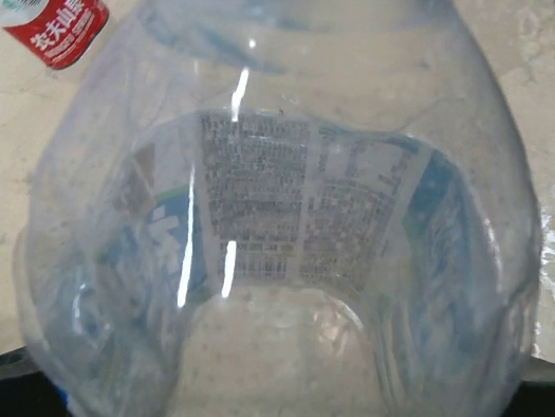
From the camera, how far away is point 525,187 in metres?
0.249

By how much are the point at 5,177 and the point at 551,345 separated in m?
0.439

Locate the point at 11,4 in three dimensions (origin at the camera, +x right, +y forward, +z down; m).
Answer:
(-0.184, 0.296, -0.141)

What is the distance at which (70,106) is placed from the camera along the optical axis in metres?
0.396

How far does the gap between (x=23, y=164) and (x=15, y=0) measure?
0.143 meters

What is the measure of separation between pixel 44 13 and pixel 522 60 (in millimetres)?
350

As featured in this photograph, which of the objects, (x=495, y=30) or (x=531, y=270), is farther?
(x=495, y=30)

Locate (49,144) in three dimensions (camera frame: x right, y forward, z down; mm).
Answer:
(-205, 382, -58)

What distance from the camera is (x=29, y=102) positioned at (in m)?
0.414

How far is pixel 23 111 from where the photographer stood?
0.411 m

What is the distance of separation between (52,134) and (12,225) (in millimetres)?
89

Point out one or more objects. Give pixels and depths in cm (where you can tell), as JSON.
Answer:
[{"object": "blue-labelled bottle", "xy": [296, 271]}, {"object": "red-labelled bottle", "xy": [48, 6], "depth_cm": 31.4}]

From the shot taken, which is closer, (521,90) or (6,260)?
(521,90)

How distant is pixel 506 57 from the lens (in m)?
0.287

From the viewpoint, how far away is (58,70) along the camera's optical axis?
0.351 meters

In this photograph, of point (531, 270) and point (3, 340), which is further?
point (3, 340)

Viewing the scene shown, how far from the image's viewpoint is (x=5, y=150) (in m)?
0.396

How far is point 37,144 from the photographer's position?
15.23 inches
